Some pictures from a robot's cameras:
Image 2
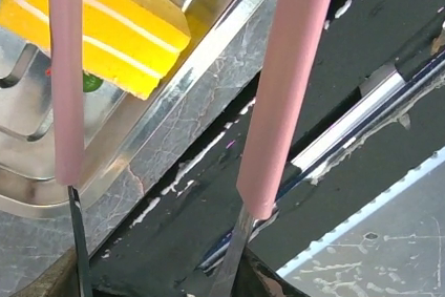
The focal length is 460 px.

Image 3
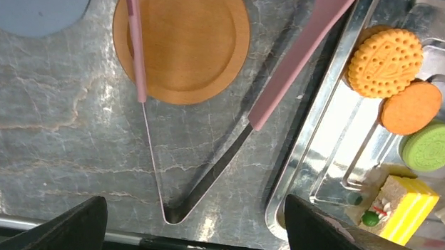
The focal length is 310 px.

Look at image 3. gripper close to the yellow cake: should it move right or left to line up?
right
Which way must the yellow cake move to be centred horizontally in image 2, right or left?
right
